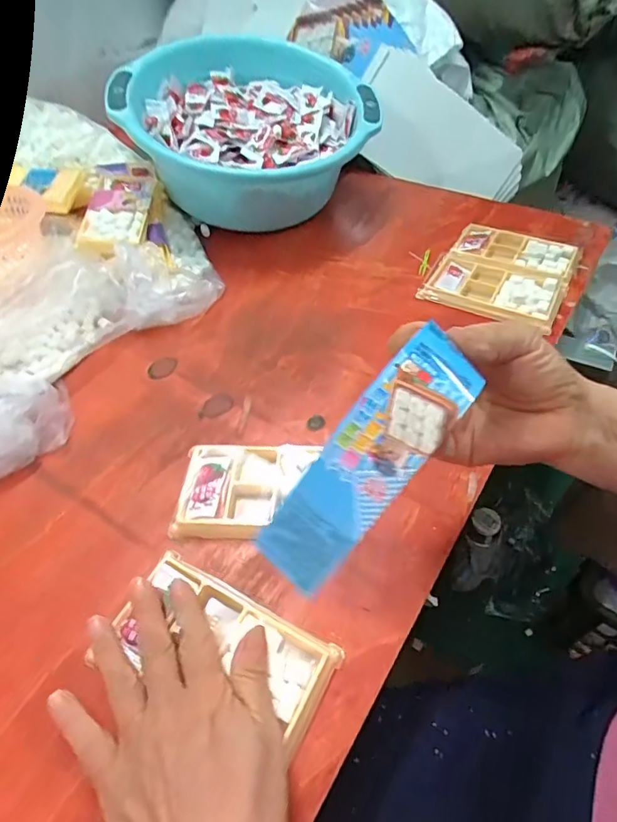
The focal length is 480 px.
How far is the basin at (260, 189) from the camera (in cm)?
61.7
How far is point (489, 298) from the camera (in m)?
0.506
